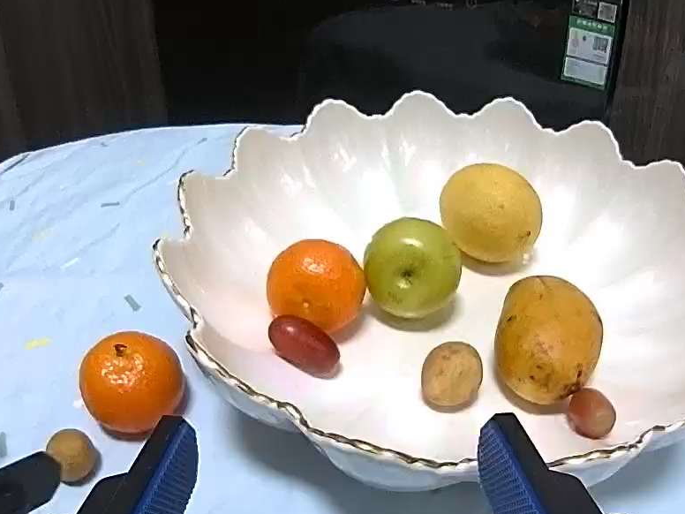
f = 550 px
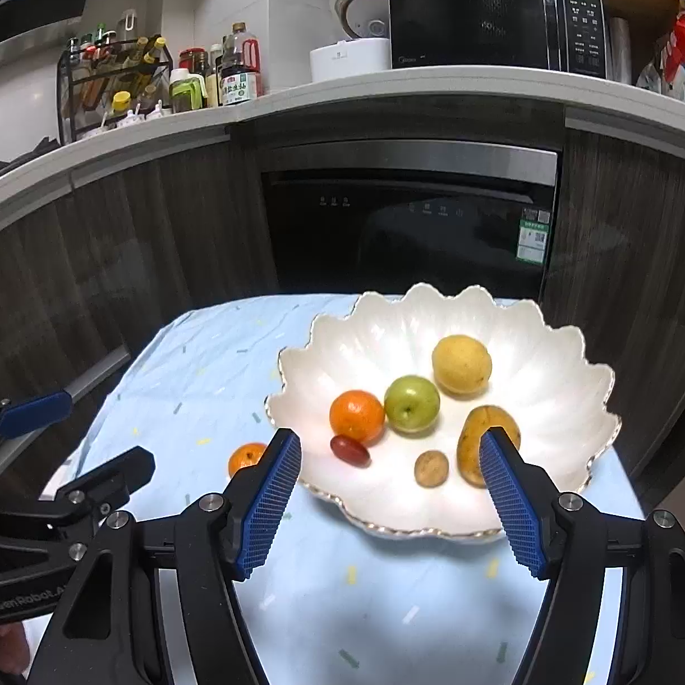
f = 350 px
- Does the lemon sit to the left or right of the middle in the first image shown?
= right
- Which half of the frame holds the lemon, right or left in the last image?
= right
